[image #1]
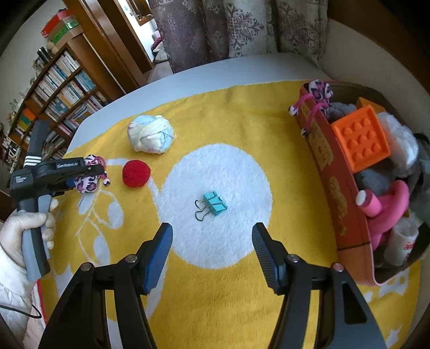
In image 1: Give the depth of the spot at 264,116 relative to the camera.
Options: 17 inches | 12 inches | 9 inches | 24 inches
9 inches
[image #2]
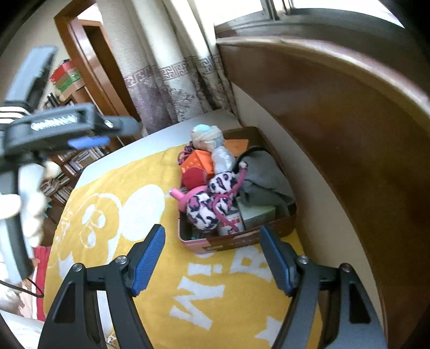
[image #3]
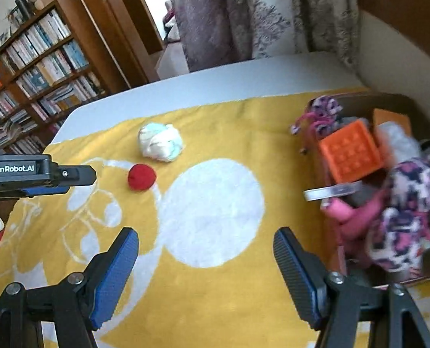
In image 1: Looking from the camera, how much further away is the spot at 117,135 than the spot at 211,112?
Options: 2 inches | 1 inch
2 inches
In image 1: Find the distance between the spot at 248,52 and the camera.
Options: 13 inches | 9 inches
13 inches
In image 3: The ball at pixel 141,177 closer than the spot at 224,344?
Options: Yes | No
No
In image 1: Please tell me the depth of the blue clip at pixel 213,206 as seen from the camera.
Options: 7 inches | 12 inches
7 inches
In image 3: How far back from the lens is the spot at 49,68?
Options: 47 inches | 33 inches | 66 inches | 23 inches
47 inches
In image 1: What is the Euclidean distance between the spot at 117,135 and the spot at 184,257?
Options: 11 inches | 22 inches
11 inches
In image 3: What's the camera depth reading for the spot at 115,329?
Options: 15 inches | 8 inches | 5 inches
8 inches
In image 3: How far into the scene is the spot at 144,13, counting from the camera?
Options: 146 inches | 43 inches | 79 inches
79 inches
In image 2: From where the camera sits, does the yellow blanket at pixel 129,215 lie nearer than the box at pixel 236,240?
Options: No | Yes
No
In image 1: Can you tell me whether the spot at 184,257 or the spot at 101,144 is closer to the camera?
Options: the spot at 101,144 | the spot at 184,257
the spot at 184,257
